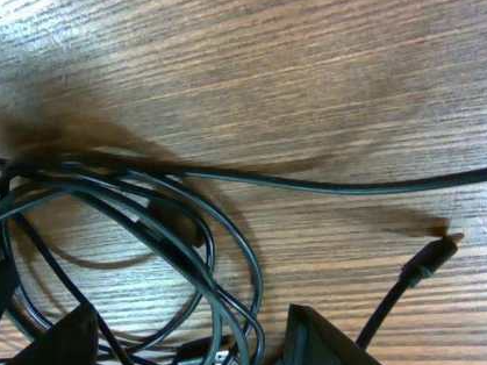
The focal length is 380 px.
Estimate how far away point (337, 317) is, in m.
0.160
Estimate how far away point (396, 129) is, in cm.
12.0
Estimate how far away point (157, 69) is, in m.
0.128
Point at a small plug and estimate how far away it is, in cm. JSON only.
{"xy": [419, 269], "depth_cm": 13.1}
